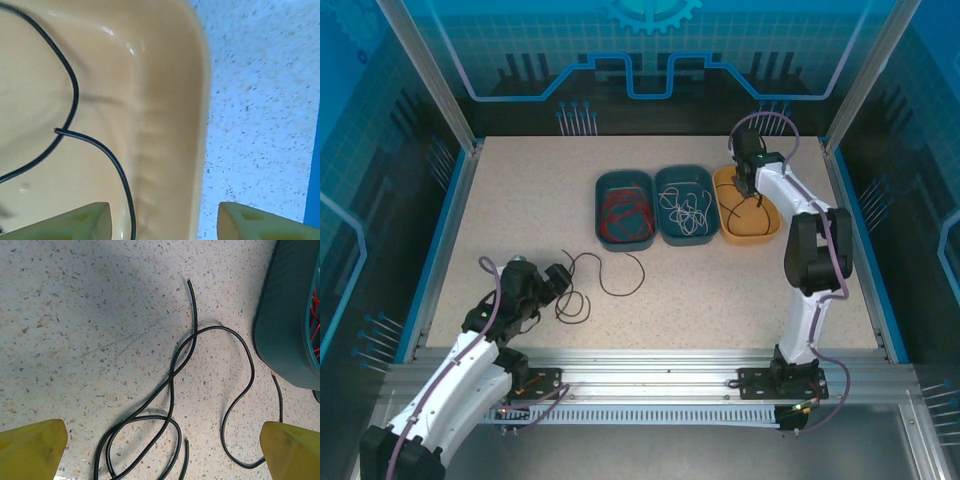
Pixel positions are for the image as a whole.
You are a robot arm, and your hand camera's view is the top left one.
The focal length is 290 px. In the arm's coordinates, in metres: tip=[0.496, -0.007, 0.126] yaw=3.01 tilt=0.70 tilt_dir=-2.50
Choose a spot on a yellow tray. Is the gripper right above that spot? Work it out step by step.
Yellow tray: pixel (193, 152)
Where the gripper would land: (77, 165)
Error right in the image ≈ 0.047 m
Error up in the image ≈ 0.012 m
Image right, in the arm's axes = (cos(yaw), sin(yaw)) = (cos(3.01), sin(3.01)) = (-0.991, 0.131)
Image up, in the arm's axes = (-sin(yaw), cos(yaw)) = (-0.131, -0.991)
Move = error right × image right + error up × image up = 0.047 × (-0.991, 0.131) + 0.012 × (-0.131, -0.991) = (-0.048, -0.006) m
New position = tip + move = (0.496, -0.007) + (-0.048, -0.006) = (0.448, -0.013) m
Distance to move = √((-0.048)² + (-0.006)²) = 0.048 m
Lined up (within 0.02 m)? 0.048 ≥ 0.02, so no
